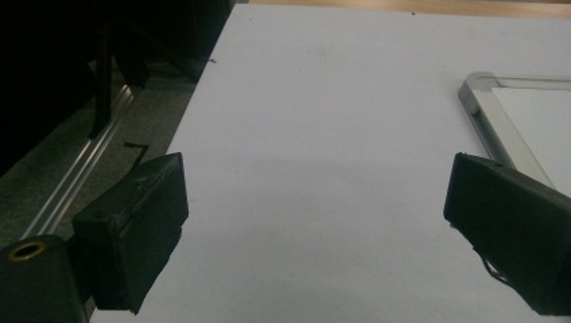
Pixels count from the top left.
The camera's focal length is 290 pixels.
Estimate the distance between the camera and the spot at pixel (488, 170). (Unit: cm)
8.3

In this image, which is closer: the spot at pixel (125, 252) or the spot at pixel (171, 264)?
spot at pixel (125, 252)

Need the farther of the spot at pixel (143, 111) and the spot at pixel (296, 267) from the camera.
spot at pixel (143, 111)

How far does the camera sit from the spot at pixel (282, 59)? (Unit: cm)
27.0

Depth to the spot at pixel (323, 35), please. (Unit: cm)
30.3

